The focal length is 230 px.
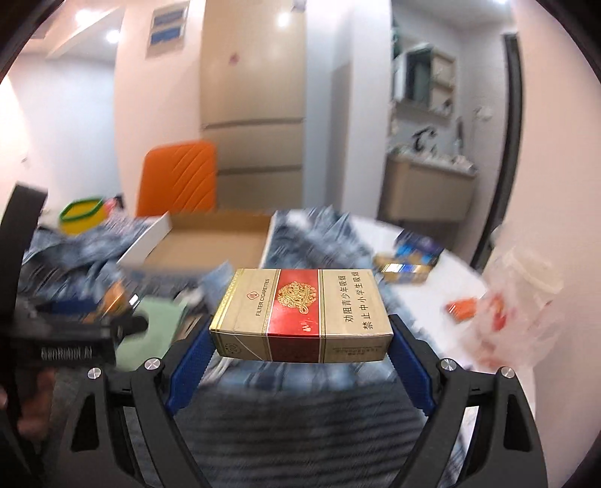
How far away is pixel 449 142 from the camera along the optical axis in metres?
1.54

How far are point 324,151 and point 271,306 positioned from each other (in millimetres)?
1662

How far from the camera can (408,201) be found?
134.0cm

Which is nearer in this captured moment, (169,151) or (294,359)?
(294,359)

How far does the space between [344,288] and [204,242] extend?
35.5cm

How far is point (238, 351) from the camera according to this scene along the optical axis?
10.3 cm

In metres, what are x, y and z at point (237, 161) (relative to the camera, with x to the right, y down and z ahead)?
(-0.311, -0.450, 1.047)

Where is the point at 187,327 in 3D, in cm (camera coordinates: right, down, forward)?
(-12.7, 8.3, 22.9)

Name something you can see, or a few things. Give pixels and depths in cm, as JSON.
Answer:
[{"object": "striped towel", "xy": [300, 431], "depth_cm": 12.0}]

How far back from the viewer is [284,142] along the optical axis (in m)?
1.03

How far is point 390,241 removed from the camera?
0.45m

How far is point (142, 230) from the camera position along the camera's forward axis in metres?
0.45

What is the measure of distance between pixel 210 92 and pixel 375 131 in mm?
885

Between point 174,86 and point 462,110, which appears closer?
point 174,86

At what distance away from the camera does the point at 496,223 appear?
1395 millimetres

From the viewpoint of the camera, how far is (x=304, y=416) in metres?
0.13

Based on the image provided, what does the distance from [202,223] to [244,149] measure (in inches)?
28.93
